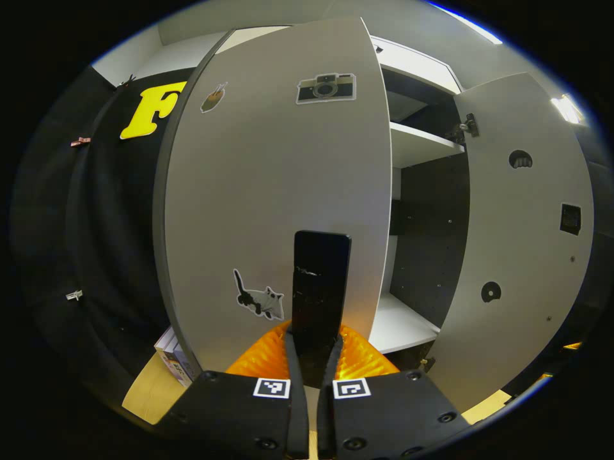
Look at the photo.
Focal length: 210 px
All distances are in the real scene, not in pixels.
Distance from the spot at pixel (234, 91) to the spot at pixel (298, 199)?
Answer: The straight-line distance between the spot at pixel (298, 199) and the spot at pixel (234, 91) is 13.3 cm.
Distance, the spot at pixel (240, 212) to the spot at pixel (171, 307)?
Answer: A straight line from the spot at pixel (240, 212) to the spot at pixel (171, 307) would be 14.0 cm long.
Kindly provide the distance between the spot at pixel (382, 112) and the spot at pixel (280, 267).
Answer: distance from the spot at pixel (382, 112) to the spot at pixel (280, 267) is roughly 14.9 cm
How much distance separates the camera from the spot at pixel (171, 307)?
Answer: In this image, the depth of the spot at pixel (171, 307) is roughly 16.1 cm.
